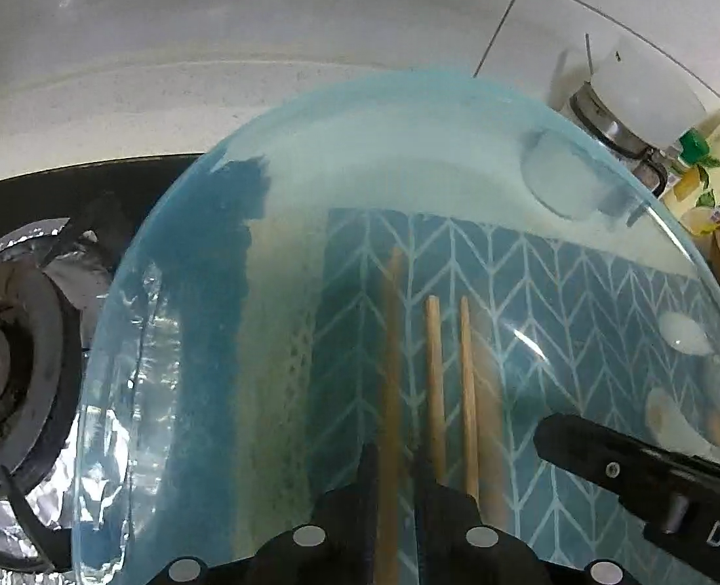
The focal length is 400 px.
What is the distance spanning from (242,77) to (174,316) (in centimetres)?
20.5

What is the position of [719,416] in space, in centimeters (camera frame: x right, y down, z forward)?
(30.9, 9.3, 23.4)

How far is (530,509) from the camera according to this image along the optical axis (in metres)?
0.180

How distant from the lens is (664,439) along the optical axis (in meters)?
0.217

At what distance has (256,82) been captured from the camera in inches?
11.19

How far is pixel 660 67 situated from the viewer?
0.641ft

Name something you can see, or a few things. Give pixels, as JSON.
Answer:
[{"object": "blue glass dish", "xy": [187, 370]}]

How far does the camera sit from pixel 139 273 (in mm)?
91

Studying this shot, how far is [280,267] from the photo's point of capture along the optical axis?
210 mm

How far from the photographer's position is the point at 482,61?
0.931ft

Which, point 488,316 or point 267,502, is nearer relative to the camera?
point 267,502

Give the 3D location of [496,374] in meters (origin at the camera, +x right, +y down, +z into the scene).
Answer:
(0.077, 0.045, 0.218)

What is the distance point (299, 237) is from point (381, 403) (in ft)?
0.325

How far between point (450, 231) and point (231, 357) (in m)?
0.152

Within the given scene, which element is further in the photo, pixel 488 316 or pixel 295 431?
pixel 488 316

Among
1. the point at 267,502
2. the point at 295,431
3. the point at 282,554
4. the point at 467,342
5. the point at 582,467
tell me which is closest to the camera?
the point at 282,554

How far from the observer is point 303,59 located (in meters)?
0.280

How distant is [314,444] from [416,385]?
0.062m
